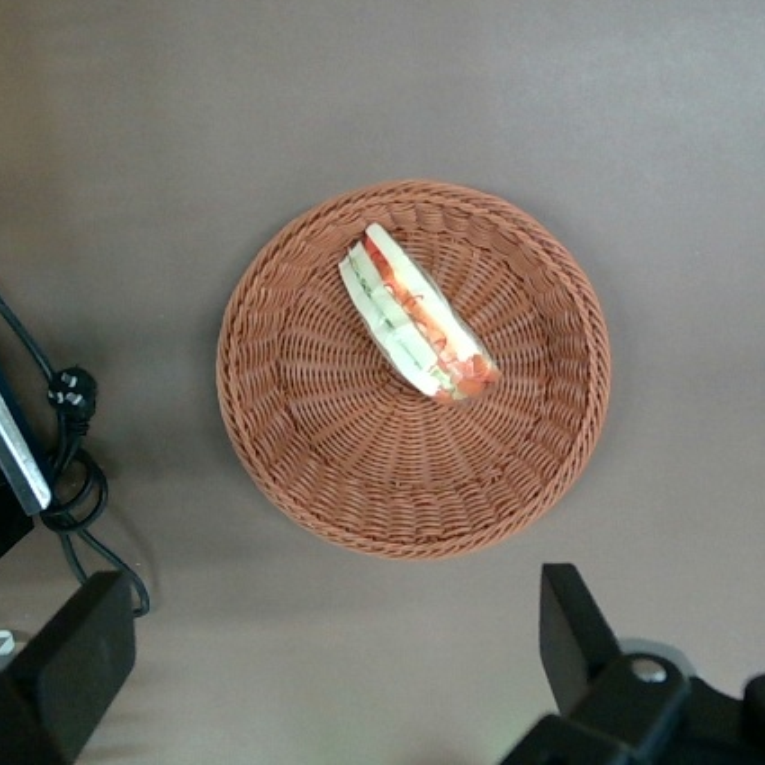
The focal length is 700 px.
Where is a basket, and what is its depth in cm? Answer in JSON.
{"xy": [387, 495], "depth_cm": 58.8}
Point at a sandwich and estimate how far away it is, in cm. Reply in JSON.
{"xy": [418, 315], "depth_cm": 47.0}
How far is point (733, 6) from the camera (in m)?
0.520
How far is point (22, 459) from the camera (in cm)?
49.6
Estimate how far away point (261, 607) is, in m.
0.625
